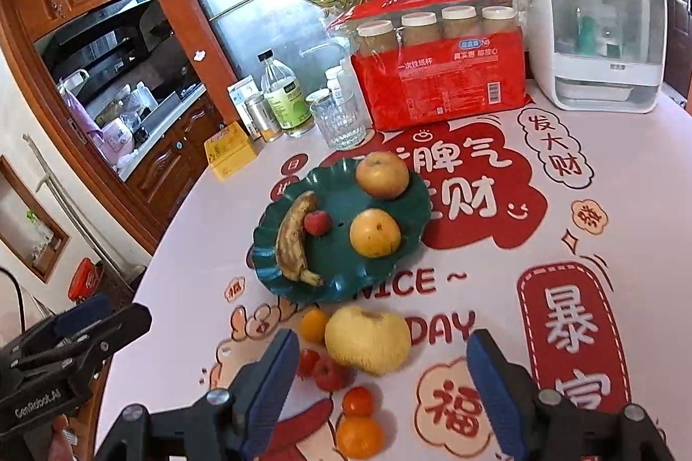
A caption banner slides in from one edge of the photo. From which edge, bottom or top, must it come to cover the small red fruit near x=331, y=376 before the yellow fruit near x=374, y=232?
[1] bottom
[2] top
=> 1
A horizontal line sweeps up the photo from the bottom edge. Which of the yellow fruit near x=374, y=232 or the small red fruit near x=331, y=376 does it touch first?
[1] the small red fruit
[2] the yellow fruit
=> 1
